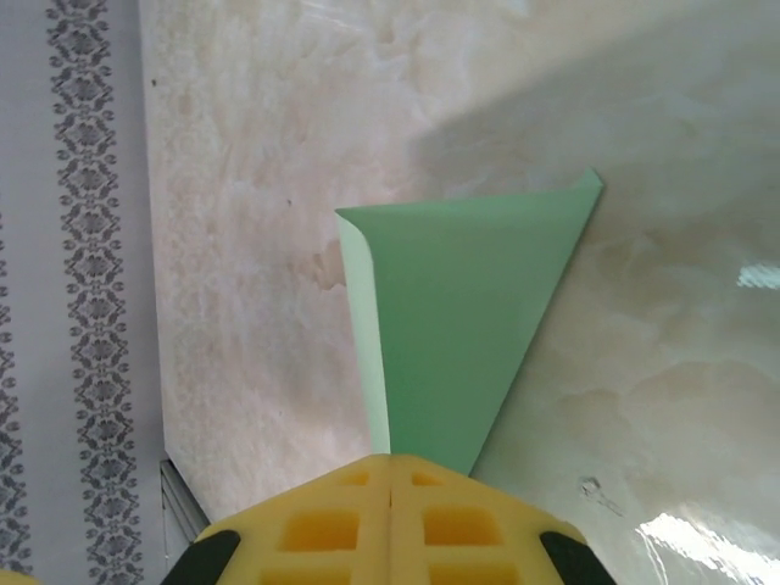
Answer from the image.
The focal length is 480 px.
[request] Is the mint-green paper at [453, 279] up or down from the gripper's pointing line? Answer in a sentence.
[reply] The gripper should go up.
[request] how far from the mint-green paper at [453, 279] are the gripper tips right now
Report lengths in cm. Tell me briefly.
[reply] About 4.9 cm from the mint-green paper.
